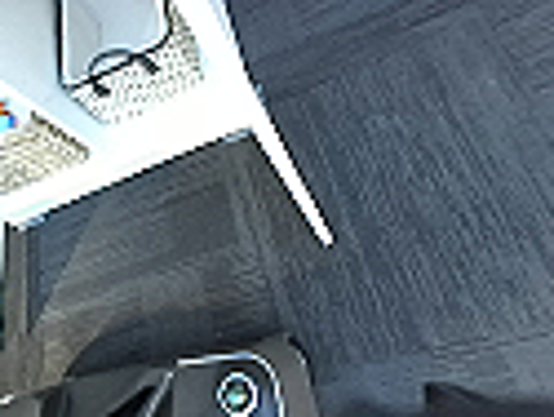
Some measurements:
Prompt: Give an estimate of the distance between point (73,86) and point (325,37). Report lengths in centimetres. Round it.
Response: I get 66 centimeters.

Prompt: Give an estimate of the distance between point (50,343) and point (485,246). Report lengths in centimetres. Round it.
Response: I get 105 centimeters.

Prompt: Give an estimate of the distance between point (254,188) and point (454,348). Report lengths in centimetres. Round it.
Response: I get 53 centimeters.

